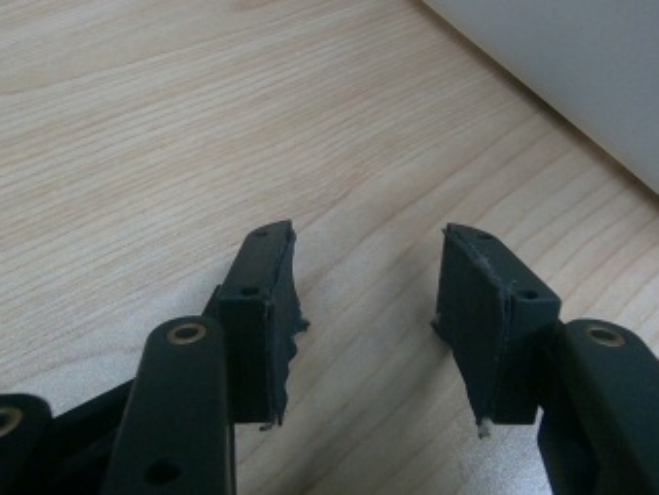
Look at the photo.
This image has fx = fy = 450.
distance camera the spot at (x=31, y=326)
approx. 105 mm

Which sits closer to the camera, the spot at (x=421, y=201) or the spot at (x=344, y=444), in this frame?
the spot at (x=344, y=444)

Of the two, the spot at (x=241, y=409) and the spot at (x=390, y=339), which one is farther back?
the spot at (x=390, y=339)

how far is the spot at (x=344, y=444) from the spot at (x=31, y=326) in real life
approx. 78 mm

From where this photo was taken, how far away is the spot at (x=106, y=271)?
approx. 113 mm

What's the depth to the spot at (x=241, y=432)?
approx. 95 mm

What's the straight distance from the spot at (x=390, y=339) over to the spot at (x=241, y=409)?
approx. 43 mm

